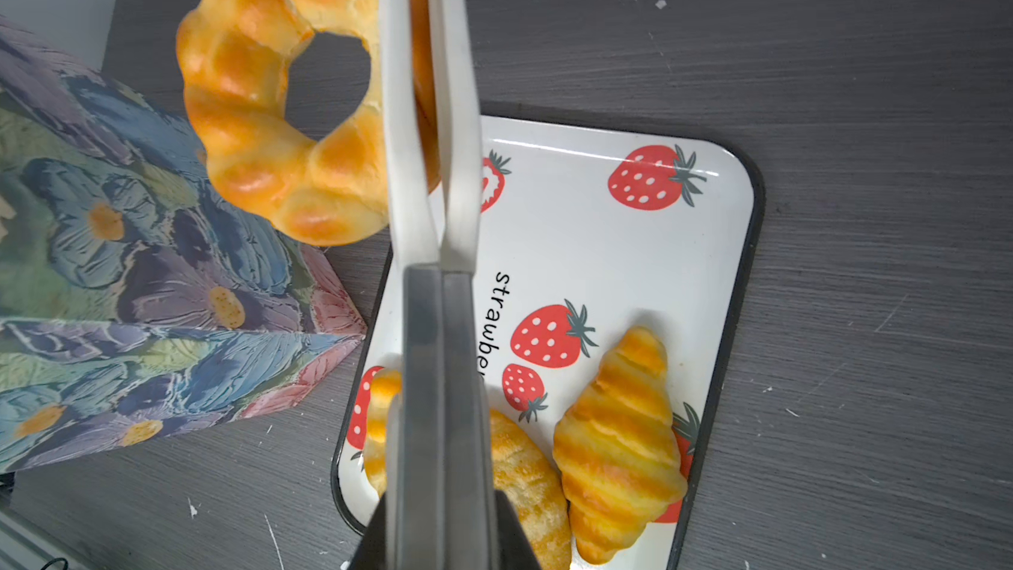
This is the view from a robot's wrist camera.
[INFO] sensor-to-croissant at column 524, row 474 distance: 280 mm
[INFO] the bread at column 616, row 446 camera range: 254 mm
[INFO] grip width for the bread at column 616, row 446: 77 mm
